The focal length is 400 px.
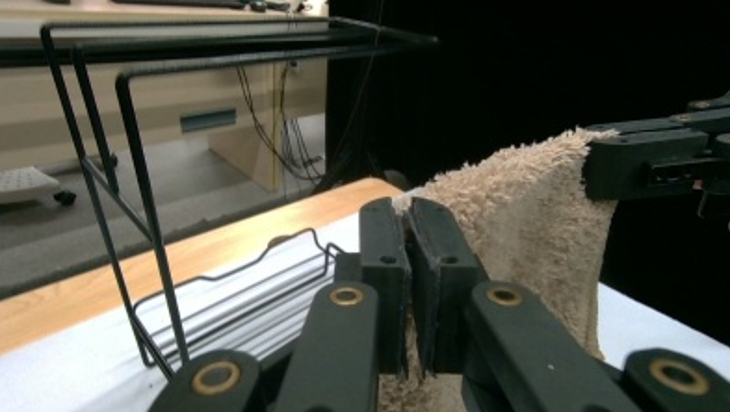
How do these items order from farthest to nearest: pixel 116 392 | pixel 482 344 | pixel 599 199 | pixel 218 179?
pixel 218 179
pixel 116 392
pixel 599 199
pixel 482 344

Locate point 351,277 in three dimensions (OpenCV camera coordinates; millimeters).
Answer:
(-3, 15, 87)

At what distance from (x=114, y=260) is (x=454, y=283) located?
0.891ft

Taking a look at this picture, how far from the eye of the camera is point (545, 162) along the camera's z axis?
0.157m

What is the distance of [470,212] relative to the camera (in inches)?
5.48

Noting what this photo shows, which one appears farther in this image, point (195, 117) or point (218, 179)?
point (218, 179)

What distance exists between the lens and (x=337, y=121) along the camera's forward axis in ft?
5.135

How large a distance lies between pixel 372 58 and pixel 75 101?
928mm

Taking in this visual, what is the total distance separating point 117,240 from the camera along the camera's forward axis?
55.25 inches

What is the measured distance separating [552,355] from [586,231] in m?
0.121

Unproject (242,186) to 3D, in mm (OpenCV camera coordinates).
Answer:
(-557, -88, 1825)

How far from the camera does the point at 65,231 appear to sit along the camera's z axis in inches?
55.80

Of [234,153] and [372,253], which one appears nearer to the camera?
[372,253]

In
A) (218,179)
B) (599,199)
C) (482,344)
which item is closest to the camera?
(482,344)

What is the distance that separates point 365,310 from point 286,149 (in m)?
1.780

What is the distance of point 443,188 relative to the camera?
0.146 m

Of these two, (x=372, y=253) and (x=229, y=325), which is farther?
(x=229, y=325)

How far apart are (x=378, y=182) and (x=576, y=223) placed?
0.554 m

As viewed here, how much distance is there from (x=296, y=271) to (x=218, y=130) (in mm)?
1222

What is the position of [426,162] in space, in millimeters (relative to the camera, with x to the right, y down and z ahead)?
(235, -168, 1558)

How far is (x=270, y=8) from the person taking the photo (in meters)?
1.576

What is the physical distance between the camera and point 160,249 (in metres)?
0.179

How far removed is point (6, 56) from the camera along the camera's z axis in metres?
0.761
